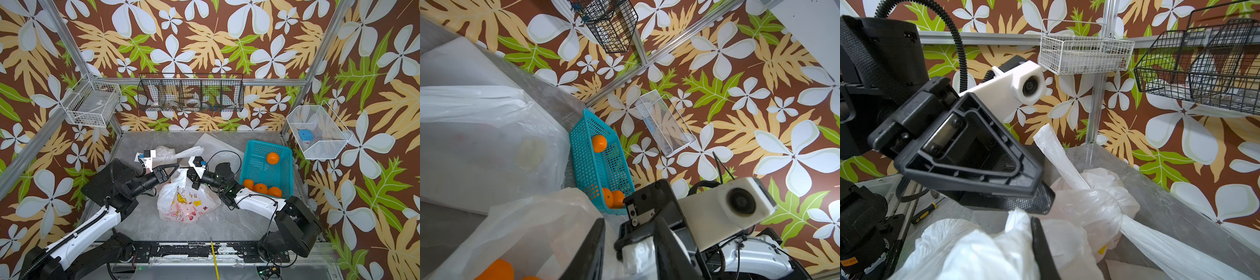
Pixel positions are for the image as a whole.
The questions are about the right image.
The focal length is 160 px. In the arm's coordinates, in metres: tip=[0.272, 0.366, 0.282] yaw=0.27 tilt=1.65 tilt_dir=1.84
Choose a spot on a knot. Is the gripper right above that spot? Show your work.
Knot: at (1112, 203)
Where the gripper would land: (1030, 227)
Gap right in the picture ≈ 0.127 m
Gap up in the picture ≈ 0.128 m
Picture right, in the arm's axes = (cos(yaw), sin(yaw)) = (cos(0.27), sin(0.27)) = (0.964, 0.267)
Picture up, in the arm's axes = (-sin(yaw), cos(yaw)) = (-0.267, 0.964)
Move = gap right × picture right + gap up × picture up = 0.127 × (0.964, 0.267) + 0.128 × (-0.267, 0.964) = (0.088, 0.157) m
New position = tip + move = (0.272, 0.366) + (0.088, 0.157) = (0.360, 0.523) m
Length of the move = √(0.088² + 0.157²) = 0.180 m
Lined up (within 0.02 m)? 0.180 ≥ 0.02, so no
